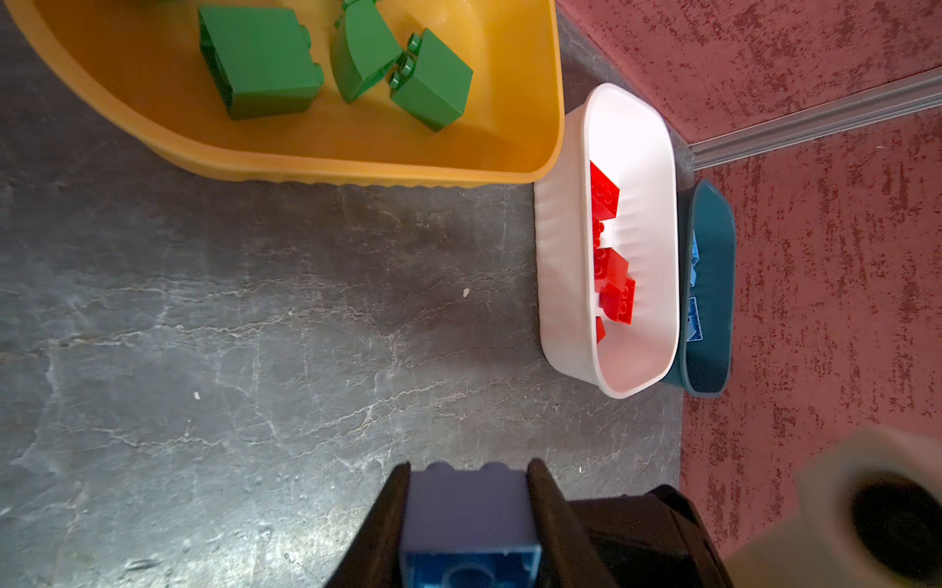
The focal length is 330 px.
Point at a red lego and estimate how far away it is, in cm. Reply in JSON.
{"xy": [610, 262], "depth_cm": 32.7}
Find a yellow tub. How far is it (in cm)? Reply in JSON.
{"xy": [122, 47], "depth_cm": 14.1}
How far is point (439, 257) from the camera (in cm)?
24.7
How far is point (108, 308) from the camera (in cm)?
14.3
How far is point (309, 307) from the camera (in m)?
0.192
